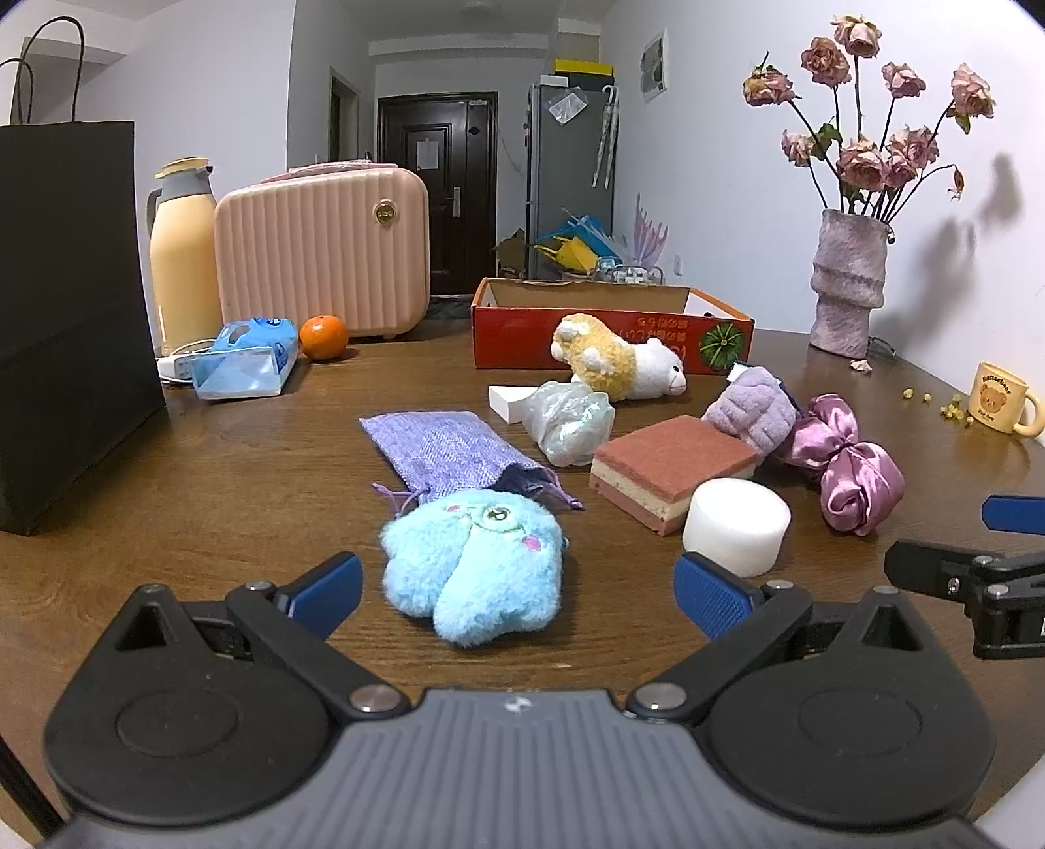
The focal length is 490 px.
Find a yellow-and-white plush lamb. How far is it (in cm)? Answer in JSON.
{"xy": [622, 369], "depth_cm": 42.8}
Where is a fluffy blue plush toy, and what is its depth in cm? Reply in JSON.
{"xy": [477, 558], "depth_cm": 21.2}
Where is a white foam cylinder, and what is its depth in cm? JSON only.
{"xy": [738, 523], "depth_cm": 23.6}
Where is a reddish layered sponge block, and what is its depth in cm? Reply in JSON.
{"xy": [651, 469], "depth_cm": 28.5}
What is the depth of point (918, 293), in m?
0.665
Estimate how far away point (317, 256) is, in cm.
57.2
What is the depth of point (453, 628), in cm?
19.4
